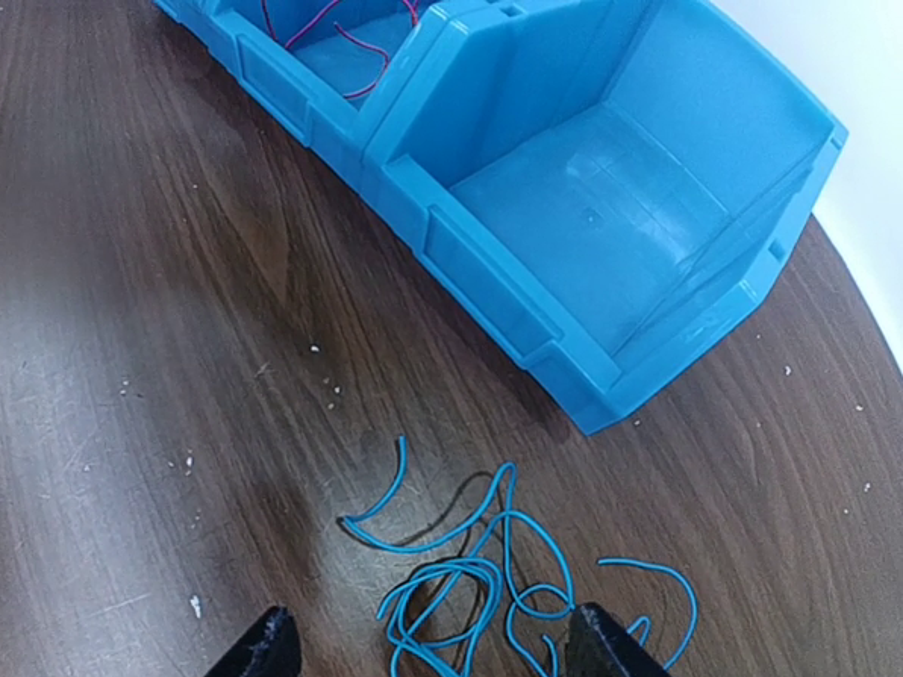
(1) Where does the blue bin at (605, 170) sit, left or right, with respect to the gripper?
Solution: right
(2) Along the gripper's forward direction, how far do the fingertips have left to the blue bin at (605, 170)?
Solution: 0.261 metres
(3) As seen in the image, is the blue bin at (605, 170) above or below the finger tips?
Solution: above
